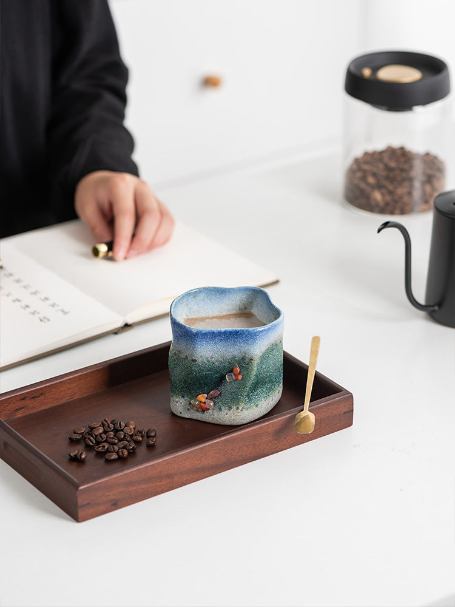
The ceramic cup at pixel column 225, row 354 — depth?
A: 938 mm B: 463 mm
A
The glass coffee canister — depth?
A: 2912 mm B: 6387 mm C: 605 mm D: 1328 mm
D
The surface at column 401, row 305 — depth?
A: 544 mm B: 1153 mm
B
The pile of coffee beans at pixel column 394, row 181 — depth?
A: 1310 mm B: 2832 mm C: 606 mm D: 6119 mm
A
